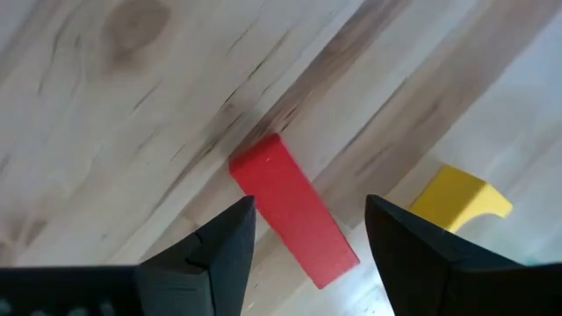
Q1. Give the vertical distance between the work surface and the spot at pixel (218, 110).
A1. 0.0 cm

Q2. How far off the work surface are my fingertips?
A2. 4.7 cm

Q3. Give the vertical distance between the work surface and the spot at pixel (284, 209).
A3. 1.8 cm

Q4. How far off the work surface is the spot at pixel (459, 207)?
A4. 2.7 cm

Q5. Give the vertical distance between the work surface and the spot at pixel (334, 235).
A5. 1.8 cm

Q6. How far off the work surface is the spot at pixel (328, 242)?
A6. 1.8 cm

